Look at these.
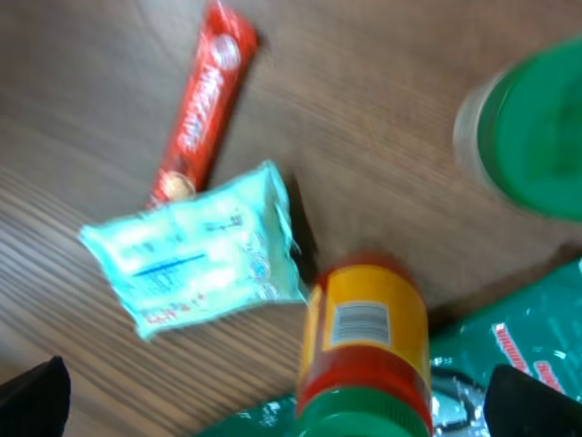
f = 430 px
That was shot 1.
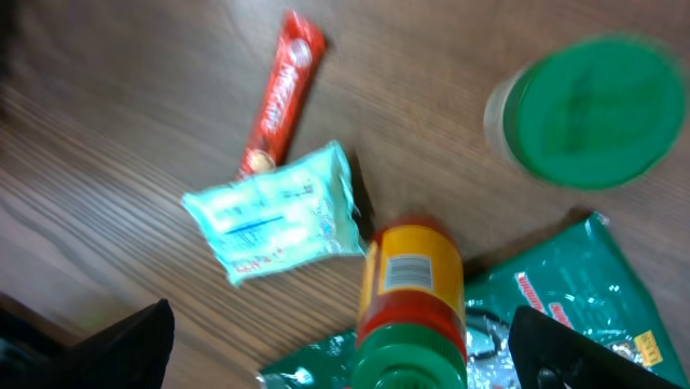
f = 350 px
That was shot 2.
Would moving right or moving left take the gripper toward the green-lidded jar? Right
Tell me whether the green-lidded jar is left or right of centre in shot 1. Right
